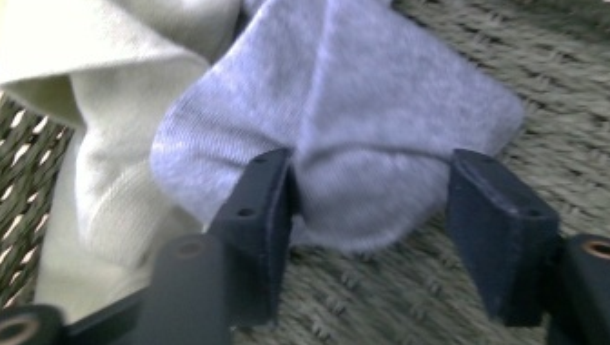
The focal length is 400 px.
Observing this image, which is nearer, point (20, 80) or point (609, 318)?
point (609, 318)

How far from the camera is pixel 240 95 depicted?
0.089 m

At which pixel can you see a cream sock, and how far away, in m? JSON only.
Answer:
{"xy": [115, 39], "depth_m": 0.084}

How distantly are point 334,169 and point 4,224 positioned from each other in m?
0.125

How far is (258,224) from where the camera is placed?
0.227 ft

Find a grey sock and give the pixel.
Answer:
(351, 109)

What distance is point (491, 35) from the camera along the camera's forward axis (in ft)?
0.459

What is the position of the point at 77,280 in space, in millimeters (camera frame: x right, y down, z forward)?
(-83, 39, 152)

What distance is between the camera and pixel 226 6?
113 mm

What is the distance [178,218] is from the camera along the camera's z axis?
0.342ft

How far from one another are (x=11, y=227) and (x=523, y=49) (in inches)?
7.73

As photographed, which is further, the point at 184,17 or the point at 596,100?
the point at 596,100

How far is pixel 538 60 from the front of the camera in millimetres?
133

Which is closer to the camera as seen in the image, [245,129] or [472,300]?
[245,129]

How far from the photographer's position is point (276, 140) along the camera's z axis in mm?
95

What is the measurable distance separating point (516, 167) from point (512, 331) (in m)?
0.053

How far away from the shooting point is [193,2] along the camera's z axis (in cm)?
10.6

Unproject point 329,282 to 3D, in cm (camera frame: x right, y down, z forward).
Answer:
(0.9, 3.9, 14.2)

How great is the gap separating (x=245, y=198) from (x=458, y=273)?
0.288ft
